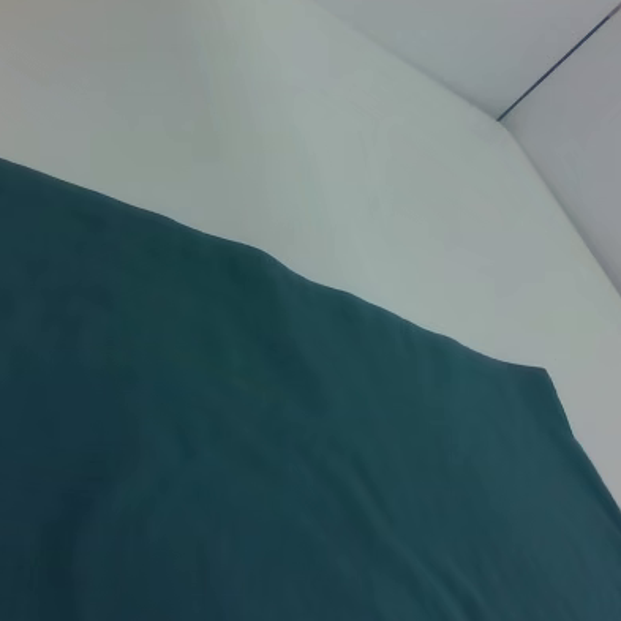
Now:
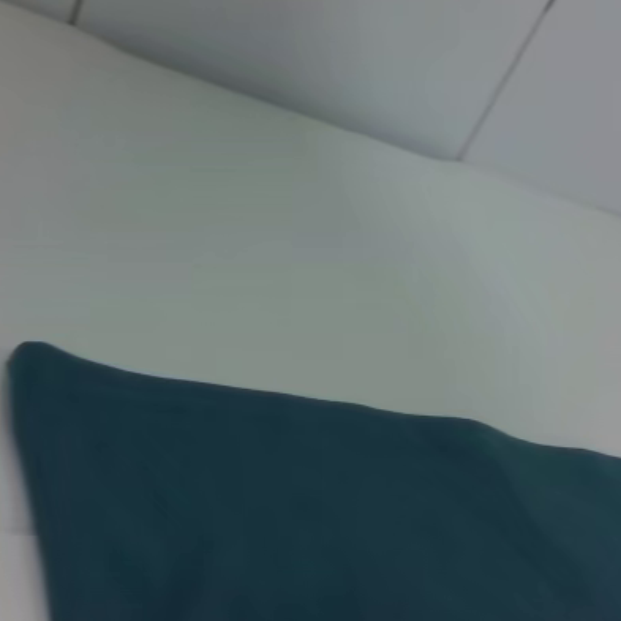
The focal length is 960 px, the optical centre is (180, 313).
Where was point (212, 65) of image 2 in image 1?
out of view
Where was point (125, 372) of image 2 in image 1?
out of view
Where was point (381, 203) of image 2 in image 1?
[202, 9]
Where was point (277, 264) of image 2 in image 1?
[97, 54]
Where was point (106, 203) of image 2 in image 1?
out of view
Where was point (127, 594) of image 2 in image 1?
out of view
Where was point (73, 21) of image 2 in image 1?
out of view
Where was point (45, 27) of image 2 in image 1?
out of view
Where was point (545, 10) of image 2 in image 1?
out of view
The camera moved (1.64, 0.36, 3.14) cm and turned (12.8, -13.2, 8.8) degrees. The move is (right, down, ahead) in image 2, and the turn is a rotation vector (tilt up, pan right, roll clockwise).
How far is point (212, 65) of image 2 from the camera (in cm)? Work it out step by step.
In image 1: out of view, so can't triangulate
Depth ≈ 80.1 cm
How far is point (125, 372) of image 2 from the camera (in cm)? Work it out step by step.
In image 1: out of view, so can't triangulate
Depth ≈ 41.3 cm
